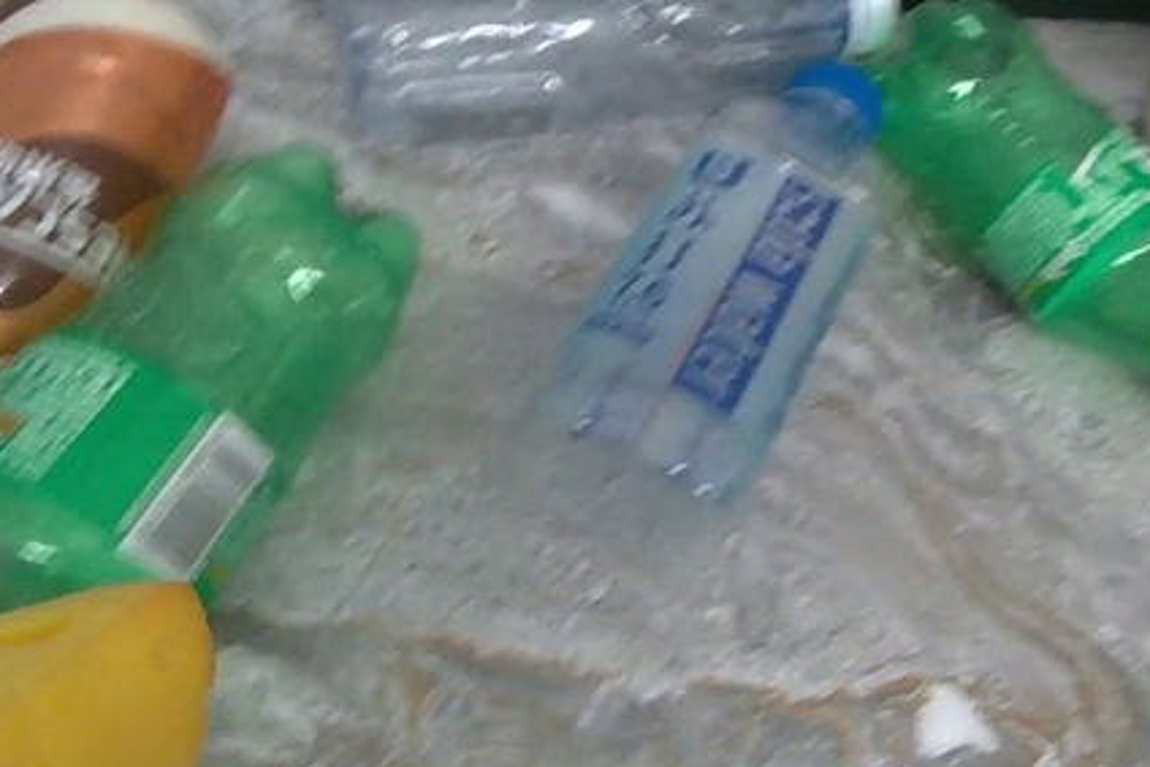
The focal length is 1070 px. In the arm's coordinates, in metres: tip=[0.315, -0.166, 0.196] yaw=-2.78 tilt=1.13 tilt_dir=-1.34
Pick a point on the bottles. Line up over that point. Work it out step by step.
Bottles: at (709, 304)
Spot straight below the gripper: below the image
Gap right in the image ≈ 0.025 m
Gap up in the image ≈ 0.116 m
Image right, in the arm's axes = (cos(yaw), sin(yaw)) = (cos(-2.78), sin(-2.78)) = (-0.935, -0.354)
Image up, in the arm's axes = (-sin(yaw), cos(yaw)) = (0.354, -0.935)
Move = gap right × image right + gap up × image up = 0.025 × (-0.935, -0.354) + 0.116 × (0.354, -0.935) = (0.018, -0.117) m
Target = tip + move = (0.315, -0.166) + (0.018, -0.117) = (0.333, -0.283) m
Distance to move = √(0.018² + (-0.117)²) = 0.118 m
Lined up before moving (within 0.02 m)? 0.118 ≥ 0.02, so no
